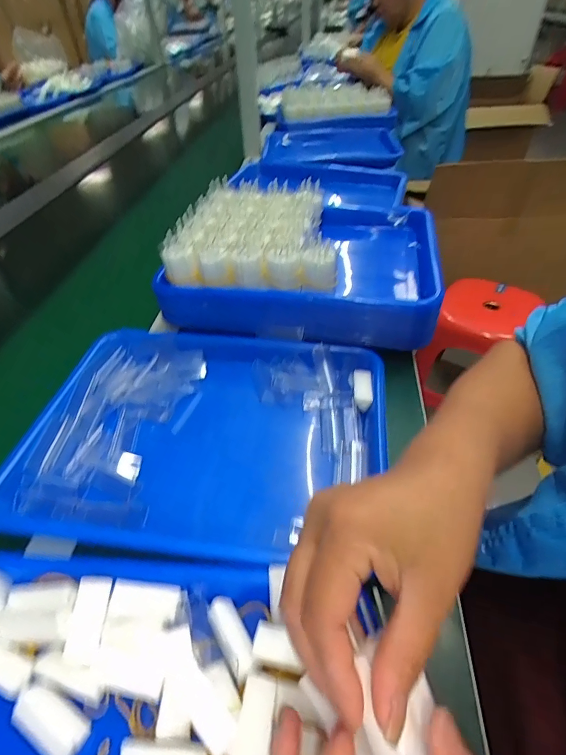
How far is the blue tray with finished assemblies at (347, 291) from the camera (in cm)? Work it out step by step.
Edge pixels: (153, 280), (442, 280)
Actual span ≈ 39.1 cm
Span in the image = 442 − 153 = 289 px
Focal length ≈ 400 px
Distance from the camera = focal length × actual span / span in the image = 400 × 39.1 / 289 = 54.1 cm
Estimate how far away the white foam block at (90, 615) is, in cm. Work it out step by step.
Edge pixels: (96, 577), (76, 664)
Actual span ≈ 5.9 cm
Span in the image = √((96 − 76)² + (664 − 577)²) = 89 px
Distance from the camera = focal length × actual span / span in the image = 400 × 5.9 / 89 = 26.5 cm
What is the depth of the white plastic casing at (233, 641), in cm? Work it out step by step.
Edge pixels: (214, 598), (249, 673)
Actual span ≈ 5.4 cm
Span in the image = √((249 − 214)² + (673 − 598)²) = 83 px
Distance from the camera = focal length × actual span / span in the image = 400 × 5.4 / 83 = 26.0 cm
